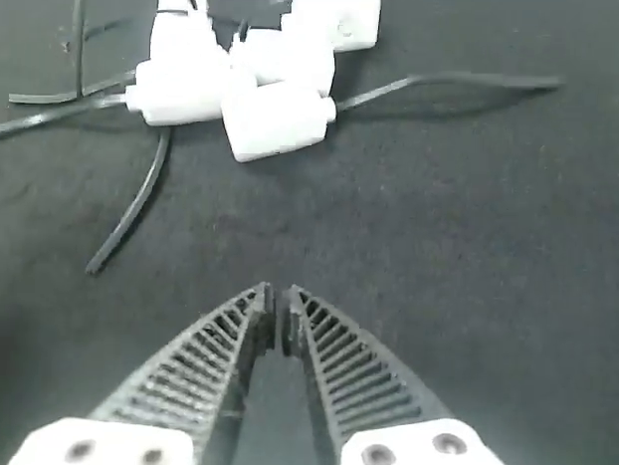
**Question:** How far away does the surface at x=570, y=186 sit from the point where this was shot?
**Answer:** Depth: 20.5 cm.

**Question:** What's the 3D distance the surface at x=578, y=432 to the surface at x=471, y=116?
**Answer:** 14.6 cm

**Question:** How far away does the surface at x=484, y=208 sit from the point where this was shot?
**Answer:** Its depth is about 20.2 cm.

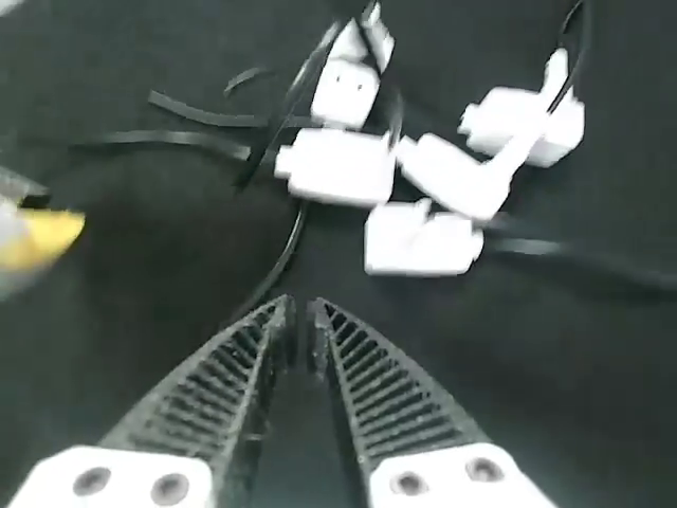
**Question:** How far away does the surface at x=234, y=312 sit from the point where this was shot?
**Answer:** Depth: 23.6 cm.

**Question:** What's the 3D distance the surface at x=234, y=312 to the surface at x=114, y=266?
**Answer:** 6.3 cm

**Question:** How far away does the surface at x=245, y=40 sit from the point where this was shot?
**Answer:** Its depth is about 26.7 cm.

